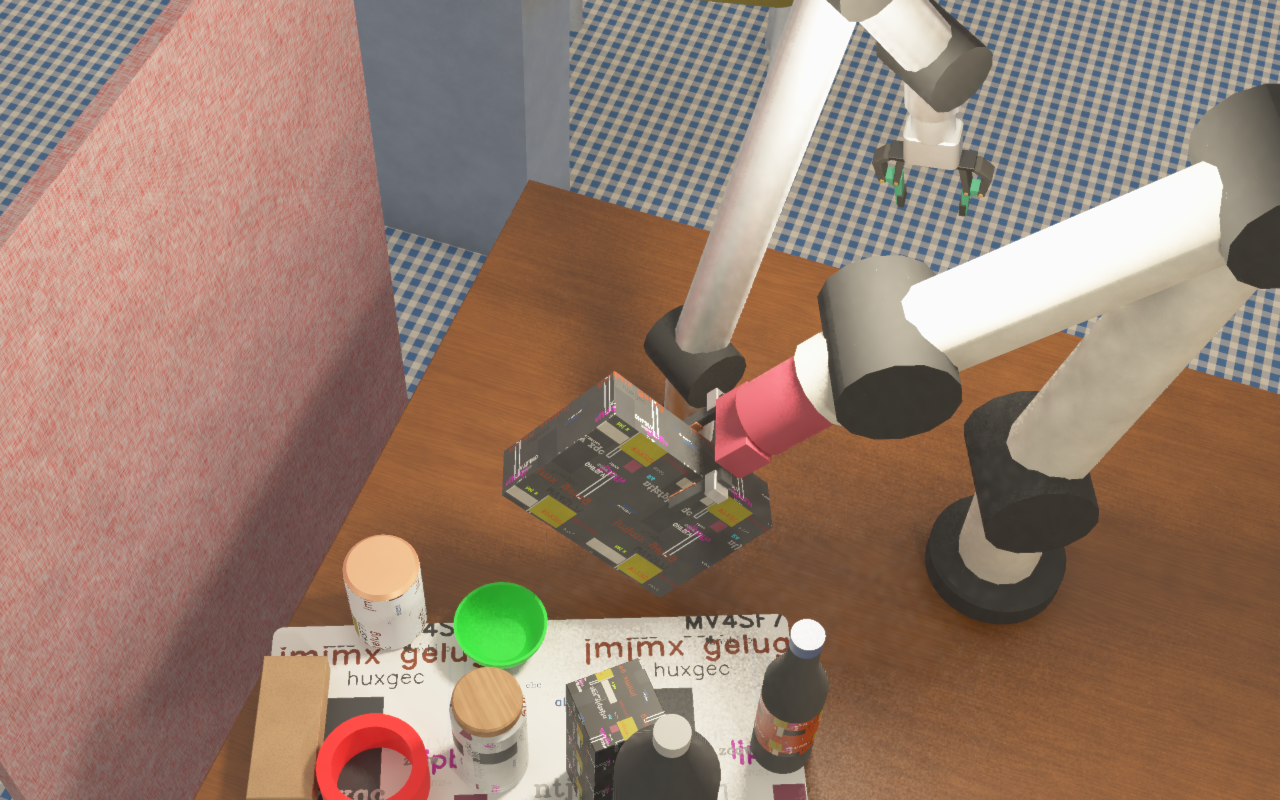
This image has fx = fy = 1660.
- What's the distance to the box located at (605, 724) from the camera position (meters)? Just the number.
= 1.44
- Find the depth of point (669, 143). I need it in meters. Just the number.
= 3.02
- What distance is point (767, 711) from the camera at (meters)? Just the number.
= 1.53
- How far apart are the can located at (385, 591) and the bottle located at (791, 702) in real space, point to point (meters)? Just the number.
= 0.40
